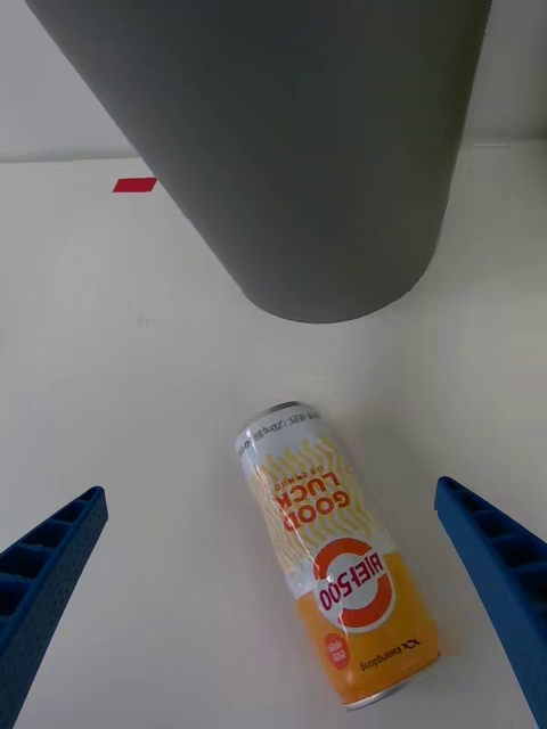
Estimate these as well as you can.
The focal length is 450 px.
What's the camera depth reading for the spot at (41, 375)?
Answer:
I'd estimate 35.7 cm.
I'm checking: the spot at (460, 212) further than 73 cm from the camera?
Answer:
no
Is it more than 8.5 cm from the camera to the spot at (325, 188)?
Answer:
yes
depth from camera for the spot at (466, 648)
Answer:
Depth: 20.9 cm.
Looking at this photo, what's the depth of the spot at (307, 562)?
Answer:
That's 19.8 cm.
Is the spot at (472, 288) at a shallower depth than the spot at (47, 410)?
Answer:
yes
What distance is there between the spot at (307, 562) and the spot at (41, 375)?
Answer:
Straight line: 26.8 cm.
